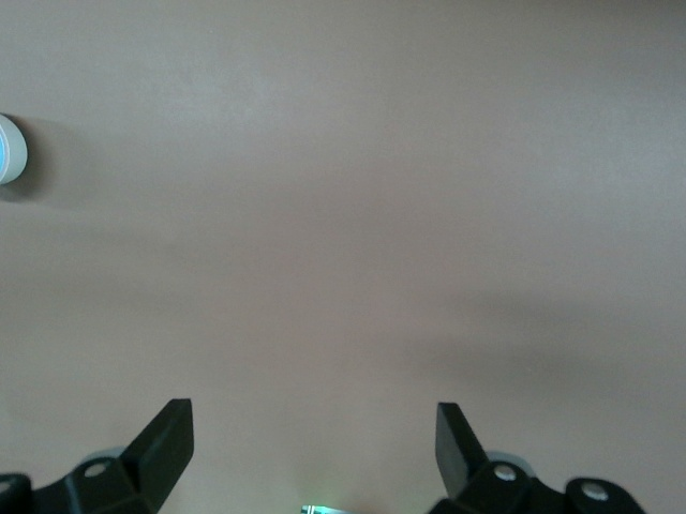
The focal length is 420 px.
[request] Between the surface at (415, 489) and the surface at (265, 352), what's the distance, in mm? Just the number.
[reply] 320
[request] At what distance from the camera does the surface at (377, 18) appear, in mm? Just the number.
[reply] 520
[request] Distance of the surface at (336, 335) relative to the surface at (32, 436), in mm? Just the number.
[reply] 534
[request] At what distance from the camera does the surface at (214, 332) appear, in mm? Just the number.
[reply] 616
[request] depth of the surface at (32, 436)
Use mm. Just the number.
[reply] 672
